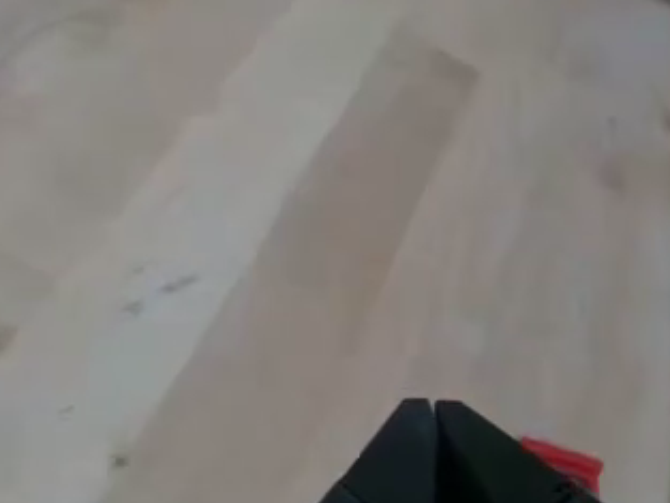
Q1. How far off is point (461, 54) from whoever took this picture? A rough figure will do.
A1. Looks like 36 cm.

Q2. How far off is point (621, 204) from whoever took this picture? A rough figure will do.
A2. 34 cm, roughly.

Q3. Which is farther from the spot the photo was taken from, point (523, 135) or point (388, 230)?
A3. Point (523, 135), I'd say.

